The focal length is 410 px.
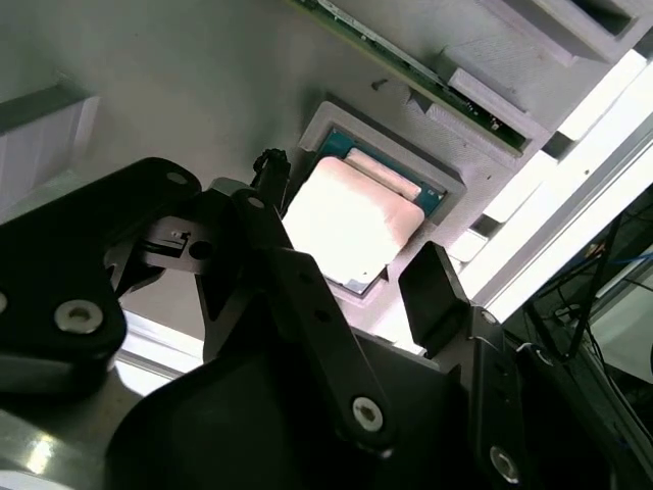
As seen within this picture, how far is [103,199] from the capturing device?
8.6 cm

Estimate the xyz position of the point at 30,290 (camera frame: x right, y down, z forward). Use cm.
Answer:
(-4.5, 0.7, 6.1)

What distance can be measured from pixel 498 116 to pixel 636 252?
1271mm

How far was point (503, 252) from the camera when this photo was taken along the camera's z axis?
0.571 ft

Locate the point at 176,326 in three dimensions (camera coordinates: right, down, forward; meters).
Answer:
(-0.073, 0.041, 0.198)

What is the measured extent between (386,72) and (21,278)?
0.374 ft

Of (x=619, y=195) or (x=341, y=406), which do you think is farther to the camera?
(x=619, y=195)

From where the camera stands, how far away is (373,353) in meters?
0.088

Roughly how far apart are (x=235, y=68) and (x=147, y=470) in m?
0.119

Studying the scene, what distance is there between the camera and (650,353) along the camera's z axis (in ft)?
3.860

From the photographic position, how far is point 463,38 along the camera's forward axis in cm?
12.5

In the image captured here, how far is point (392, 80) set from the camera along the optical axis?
13.3cm

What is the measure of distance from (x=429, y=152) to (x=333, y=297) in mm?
80

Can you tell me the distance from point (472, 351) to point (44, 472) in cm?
8.4

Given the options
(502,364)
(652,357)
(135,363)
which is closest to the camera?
(502,364)

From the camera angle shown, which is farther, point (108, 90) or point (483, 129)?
point (108, 90)

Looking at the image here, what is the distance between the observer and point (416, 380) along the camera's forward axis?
86mm

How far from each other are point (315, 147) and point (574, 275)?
3.783 feet

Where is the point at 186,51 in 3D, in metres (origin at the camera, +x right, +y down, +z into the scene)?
(-0.045, -0.062, 0.130)

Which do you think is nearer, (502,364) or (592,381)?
(502,364)

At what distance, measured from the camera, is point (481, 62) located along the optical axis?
0.128 meters

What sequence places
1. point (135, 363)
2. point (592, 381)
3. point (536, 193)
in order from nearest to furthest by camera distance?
point (536, 193) < point (135, 363) < point (592, 381)

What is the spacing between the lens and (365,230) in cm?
14.5
